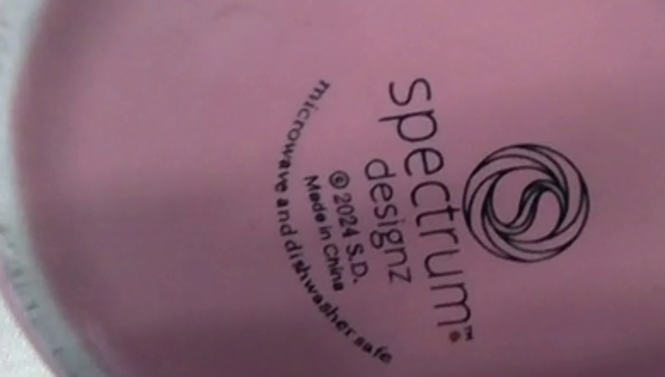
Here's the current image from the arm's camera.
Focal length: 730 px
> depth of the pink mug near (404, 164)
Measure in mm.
80 mm
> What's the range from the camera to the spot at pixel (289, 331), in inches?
3.4 in
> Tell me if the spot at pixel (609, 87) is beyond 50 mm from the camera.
yes
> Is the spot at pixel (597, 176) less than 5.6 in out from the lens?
yes
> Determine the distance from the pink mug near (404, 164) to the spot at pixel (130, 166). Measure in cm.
3.0 cm
